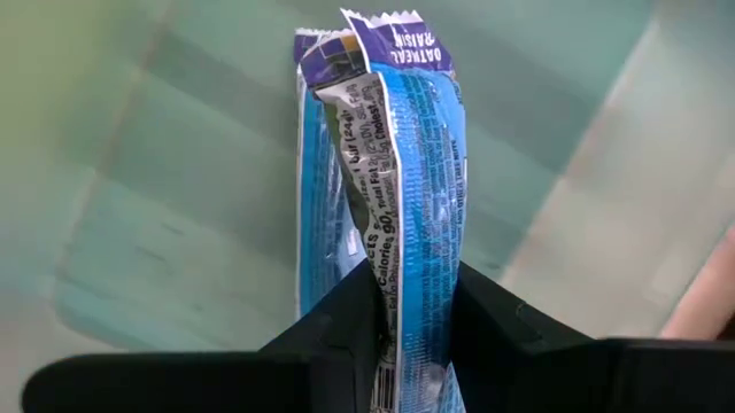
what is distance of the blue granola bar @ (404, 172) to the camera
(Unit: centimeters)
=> 7.6 centimeters
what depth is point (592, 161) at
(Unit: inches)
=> 6.0 inches
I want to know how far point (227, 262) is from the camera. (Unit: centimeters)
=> 15.1 centimeters
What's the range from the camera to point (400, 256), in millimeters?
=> 77 millimeters
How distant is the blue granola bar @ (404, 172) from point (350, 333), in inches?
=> 1.3 inches
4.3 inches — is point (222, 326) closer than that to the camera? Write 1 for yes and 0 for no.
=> 0
